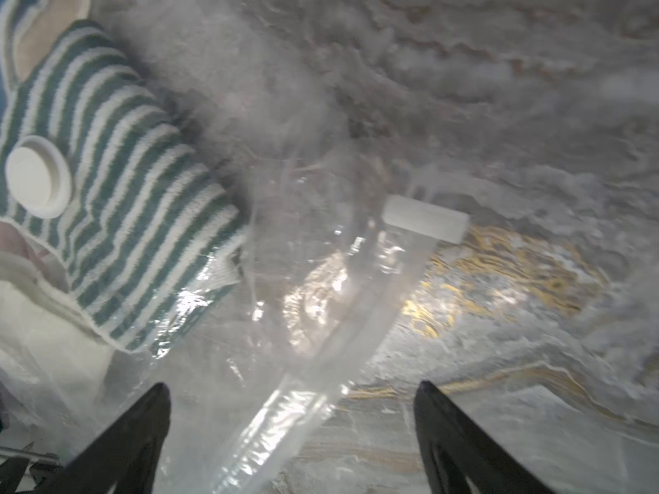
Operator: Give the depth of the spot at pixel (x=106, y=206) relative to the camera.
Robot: The camera is 171mm from the spot at pixel (x=106, y=206).
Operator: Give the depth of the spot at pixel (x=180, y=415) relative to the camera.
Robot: The camera is 260mm from the spot at pixel (x=180, y=415).
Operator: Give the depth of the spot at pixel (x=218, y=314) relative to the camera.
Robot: The camera is 218mm from the spot at pixel (x=218, y=314).
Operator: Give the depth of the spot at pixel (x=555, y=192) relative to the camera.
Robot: The camera is 150mm from the spot at pixel (x=555, y=192).
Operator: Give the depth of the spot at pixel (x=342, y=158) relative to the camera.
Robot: The camera is 168mm from the spot at pixel (x=342, y=158).
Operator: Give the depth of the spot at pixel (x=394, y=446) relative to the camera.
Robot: The camera is 207mm from the spot at pixel (x=394, y=446).
